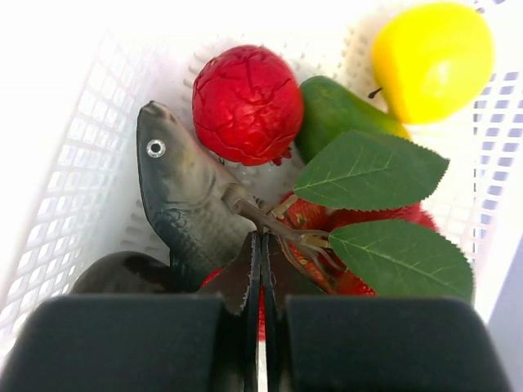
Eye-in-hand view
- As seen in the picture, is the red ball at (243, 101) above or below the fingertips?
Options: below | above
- above
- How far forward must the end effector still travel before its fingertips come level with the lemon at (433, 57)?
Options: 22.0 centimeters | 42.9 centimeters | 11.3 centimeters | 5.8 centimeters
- 11.3 centimeters
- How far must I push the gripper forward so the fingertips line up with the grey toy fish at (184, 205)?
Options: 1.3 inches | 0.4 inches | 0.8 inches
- 1.3 inches
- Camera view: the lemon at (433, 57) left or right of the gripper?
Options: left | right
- right
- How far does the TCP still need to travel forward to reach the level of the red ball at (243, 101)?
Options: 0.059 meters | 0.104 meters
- 0.059 meters
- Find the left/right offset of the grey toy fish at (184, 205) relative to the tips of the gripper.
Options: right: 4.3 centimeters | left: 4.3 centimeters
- left: 4.3 centimeters
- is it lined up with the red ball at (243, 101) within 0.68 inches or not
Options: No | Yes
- No
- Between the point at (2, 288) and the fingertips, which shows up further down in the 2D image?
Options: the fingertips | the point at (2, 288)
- the point at (2, 288)
